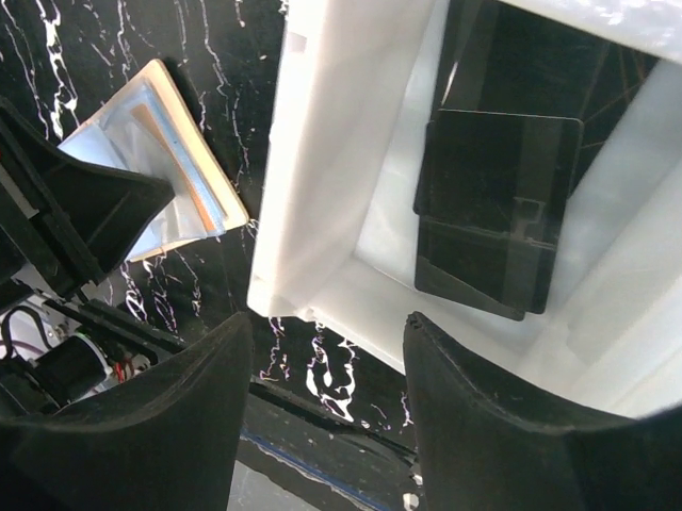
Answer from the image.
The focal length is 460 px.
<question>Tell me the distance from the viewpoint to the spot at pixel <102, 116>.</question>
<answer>30 centimetres</answer>
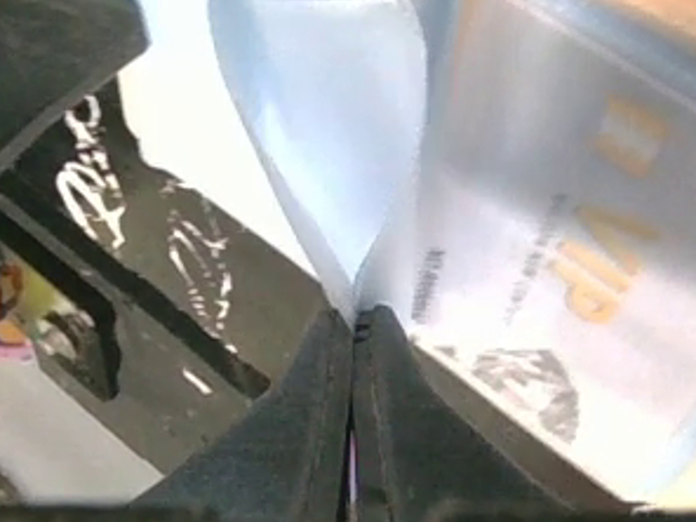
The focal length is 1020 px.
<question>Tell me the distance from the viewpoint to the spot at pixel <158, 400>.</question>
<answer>38 centimetres</answer>
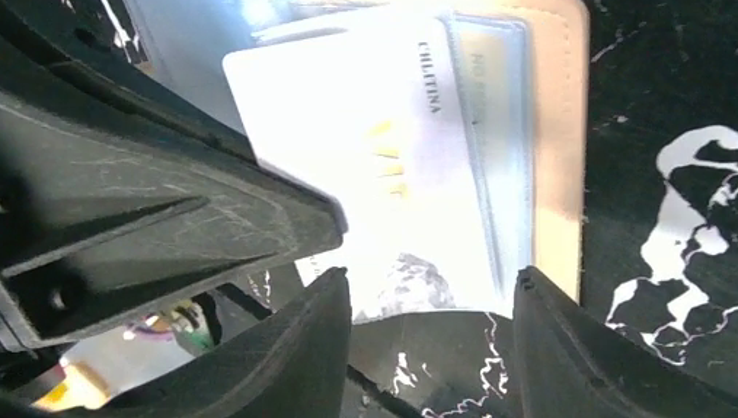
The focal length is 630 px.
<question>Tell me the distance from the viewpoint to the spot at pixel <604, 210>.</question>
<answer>15 centimetres</answer>
